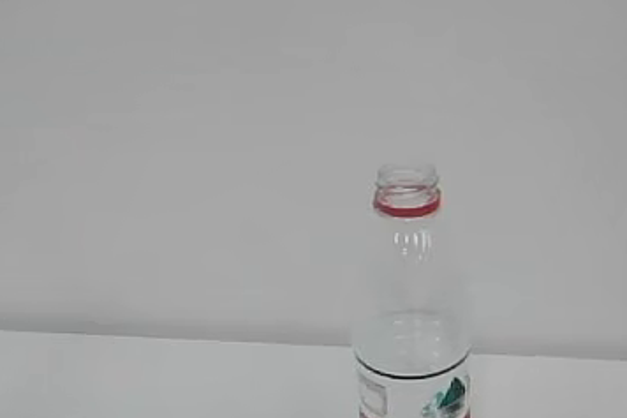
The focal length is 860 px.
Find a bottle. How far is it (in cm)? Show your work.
Pixel: (413, 330)
Edge pixels: (357, 357), (469, 353)
Apparent size = √((469 − 357)² + (357 − 353)²) = 112 px
Actual size ≈ 5.8 cm
Distance = focal length × actual size / apparent size = 860 × 5.8 / 112 = 44.5 cm
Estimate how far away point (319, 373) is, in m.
0.644
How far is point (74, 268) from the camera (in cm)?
68.9
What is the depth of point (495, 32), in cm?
54.0
